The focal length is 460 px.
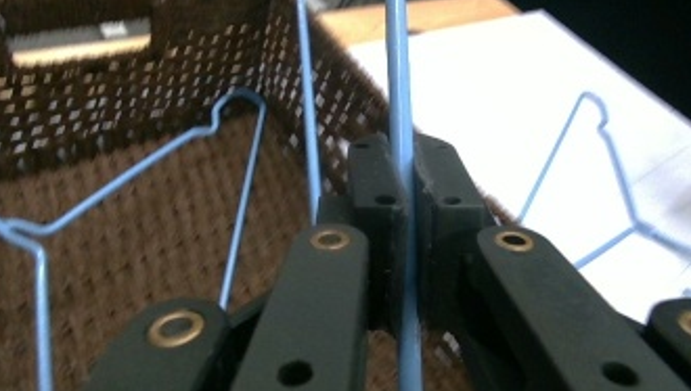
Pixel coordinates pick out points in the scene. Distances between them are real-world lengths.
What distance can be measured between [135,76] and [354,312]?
0.32 metres

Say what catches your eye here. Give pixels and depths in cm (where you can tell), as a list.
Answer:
- thin blue wire hanger (398, 70)
- brown wicker basket (135, 99): 34.5 cm

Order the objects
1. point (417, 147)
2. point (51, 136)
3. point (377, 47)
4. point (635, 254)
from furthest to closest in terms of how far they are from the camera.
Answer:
point (377, 47) > point (635, 254) > point (51, 136) > point (417, 147)

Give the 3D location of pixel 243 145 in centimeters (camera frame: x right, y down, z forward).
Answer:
(-8.2, -4.0, 37.6)

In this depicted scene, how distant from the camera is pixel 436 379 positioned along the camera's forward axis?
28.3 cm

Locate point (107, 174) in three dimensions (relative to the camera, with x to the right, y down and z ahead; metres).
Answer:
(-0.167, -0.014, 0.327)

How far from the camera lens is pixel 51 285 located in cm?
27.0

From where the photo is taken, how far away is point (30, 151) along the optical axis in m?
0.32

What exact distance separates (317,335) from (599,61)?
735 mm

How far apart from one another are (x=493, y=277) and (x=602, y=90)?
2.074 ft

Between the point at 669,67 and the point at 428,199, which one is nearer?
the point at 428,199

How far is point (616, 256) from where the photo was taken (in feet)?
1.31

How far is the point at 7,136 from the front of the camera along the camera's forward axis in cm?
30.2

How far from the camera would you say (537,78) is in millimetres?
576

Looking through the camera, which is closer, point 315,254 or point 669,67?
point 315,254

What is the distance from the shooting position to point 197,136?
1.200 ft

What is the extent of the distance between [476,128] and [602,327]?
17.28 inches

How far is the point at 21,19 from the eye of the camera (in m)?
0.26
